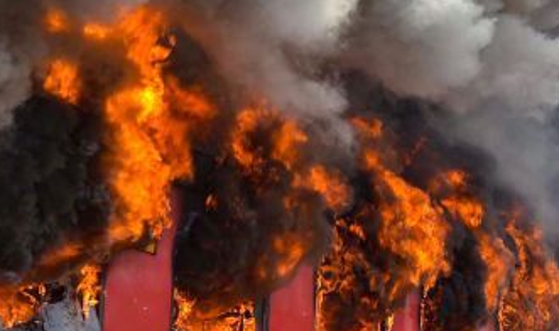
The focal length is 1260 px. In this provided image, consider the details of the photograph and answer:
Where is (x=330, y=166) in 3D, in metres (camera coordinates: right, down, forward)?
(0.34, 0.01, 8.54)

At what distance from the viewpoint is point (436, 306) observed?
10012 millimetres

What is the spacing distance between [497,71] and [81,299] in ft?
13.0

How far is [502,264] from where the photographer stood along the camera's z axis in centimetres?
1052

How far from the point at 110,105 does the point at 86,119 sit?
157 mm

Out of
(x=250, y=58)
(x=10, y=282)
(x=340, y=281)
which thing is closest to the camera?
(x=10, y=282)

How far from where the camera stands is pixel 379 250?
9.12 m

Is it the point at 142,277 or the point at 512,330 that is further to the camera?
the point at 512,330

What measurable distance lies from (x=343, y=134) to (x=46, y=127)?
2.63 meters

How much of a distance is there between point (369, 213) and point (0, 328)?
11.9 ft

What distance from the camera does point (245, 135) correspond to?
7.98 meters

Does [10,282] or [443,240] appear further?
[443,240]

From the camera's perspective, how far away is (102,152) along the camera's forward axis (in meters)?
6.60

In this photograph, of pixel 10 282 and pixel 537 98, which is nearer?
pixel 10 282

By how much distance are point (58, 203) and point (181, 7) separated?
1463 mm

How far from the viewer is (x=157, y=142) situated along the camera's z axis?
720cm

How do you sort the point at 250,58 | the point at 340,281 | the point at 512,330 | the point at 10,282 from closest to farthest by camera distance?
the point at 10,282, the point at 250,58, the point at 340,281, the point at 512,330

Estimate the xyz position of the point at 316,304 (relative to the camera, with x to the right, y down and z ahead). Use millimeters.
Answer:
(254, 958, 8631)

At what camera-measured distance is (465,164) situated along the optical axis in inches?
409

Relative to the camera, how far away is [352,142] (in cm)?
863

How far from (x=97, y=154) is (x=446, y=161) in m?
4.25

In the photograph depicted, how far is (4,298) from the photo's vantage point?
20.5 feet

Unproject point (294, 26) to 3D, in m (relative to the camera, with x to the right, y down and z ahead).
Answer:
(0.09, -0.80, 7.24)
